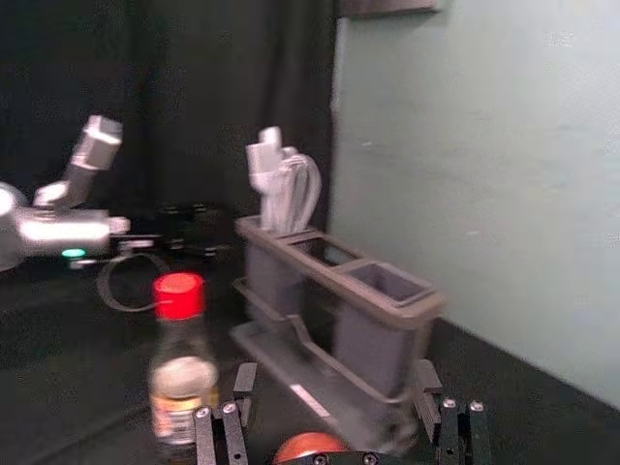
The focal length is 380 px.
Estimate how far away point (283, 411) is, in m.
0.38
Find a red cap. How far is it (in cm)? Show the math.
Location: (179, 297)
Opposite edges: (155, 296), (203, 296)
Size in pixels = 203 − 155 = 48 px
Physical size ≈ 3.3 cm
Depth = focal length × physical size ÷ size in pixels = 380 × 3.3 ÷ 48 = 26.1 cm
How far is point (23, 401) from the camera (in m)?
0.37
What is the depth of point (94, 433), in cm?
34.6
